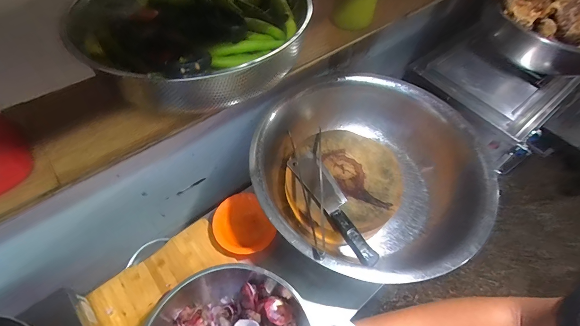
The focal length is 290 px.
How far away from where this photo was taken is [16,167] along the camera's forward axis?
0.302 m

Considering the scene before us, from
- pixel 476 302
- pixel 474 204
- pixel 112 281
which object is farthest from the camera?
pixel 474 204

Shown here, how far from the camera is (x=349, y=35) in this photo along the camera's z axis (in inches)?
18.58

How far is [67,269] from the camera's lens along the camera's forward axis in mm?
886

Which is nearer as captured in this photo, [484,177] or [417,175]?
[484,177]

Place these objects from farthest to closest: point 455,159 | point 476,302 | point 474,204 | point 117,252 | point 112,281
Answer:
point 117,252, point 455,159, point 474,204, point 112,281, point 476,302

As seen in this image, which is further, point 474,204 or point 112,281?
point 474,204

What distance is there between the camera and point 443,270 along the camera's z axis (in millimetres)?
556

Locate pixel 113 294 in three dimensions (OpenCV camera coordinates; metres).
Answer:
(-0.381, 0.285, 0.635)

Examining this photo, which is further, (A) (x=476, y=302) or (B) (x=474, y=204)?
(B) (x=474, y=204)

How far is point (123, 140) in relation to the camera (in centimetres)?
33.1

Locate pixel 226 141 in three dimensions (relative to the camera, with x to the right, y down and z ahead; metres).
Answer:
(-0.191, -0.066, 0.882)

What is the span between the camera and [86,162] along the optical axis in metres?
0.314

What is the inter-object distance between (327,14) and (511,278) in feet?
6.033

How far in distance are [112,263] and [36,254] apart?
19.8 cm

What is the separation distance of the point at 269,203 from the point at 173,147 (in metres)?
0.408

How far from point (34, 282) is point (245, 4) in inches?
39.65

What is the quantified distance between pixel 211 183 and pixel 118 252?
1.192 feet

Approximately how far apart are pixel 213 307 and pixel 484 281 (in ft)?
5.102

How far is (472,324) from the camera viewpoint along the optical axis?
363 millimetres

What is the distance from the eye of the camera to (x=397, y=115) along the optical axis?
2.907 ft

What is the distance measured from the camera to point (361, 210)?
2.313 feet

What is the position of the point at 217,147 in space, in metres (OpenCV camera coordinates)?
(-0.220, -0.048, 0.891)
